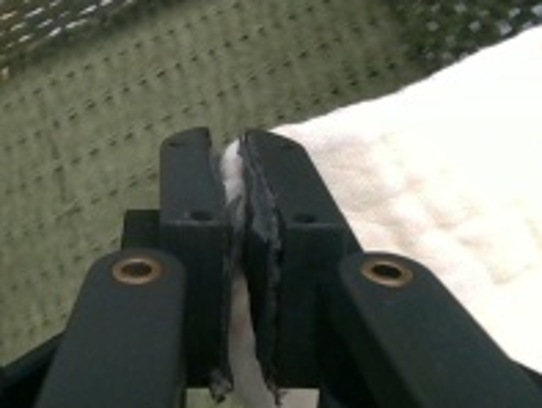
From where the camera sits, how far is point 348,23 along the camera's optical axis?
0.320 m

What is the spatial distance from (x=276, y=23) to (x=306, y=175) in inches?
9.64

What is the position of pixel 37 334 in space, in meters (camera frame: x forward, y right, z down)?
(0.268, -0.110, 0.061)

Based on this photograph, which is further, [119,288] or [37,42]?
[37,42]

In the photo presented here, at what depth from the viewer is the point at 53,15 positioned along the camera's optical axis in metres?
0.326

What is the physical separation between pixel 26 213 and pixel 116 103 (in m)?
0.076

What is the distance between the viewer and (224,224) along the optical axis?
8.5cm

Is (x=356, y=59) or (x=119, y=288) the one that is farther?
(x=356, y=59)

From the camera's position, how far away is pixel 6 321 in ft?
0.896

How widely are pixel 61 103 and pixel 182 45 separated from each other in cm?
7.5

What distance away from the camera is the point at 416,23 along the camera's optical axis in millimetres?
298

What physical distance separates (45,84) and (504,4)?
0.236 meters

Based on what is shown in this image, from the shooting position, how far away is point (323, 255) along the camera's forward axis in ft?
0.280

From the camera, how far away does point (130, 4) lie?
34.2cm

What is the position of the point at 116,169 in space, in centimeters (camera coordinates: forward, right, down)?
(30.0, -8.0, -1.8)

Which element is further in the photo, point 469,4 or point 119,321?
point 469,4

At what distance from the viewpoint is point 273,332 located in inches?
3.46

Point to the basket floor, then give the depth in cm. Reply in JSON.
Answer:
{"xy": [59, 166], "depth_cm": 30.5}
